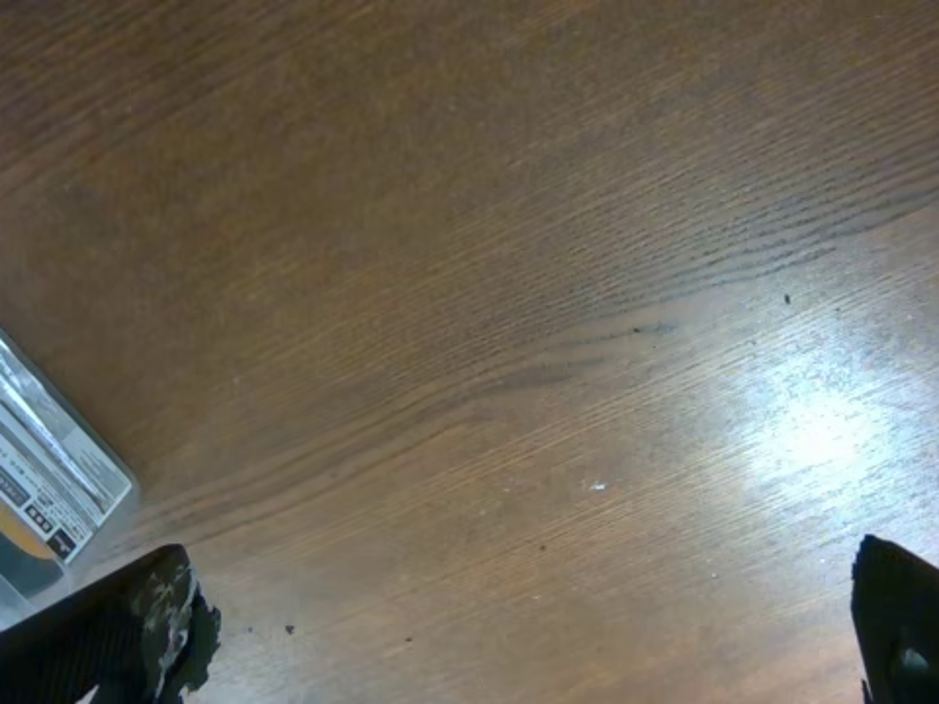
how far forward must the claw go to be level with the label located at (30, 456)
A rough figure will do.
about 13 centimeters

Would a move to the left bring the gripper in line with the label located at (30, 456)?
yes

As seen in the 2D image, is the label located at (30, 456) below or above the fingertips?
above

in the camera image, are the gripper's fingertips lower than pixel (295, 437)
yes

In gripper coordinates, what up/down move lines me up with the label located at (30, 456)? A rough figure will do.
7 centimeters down

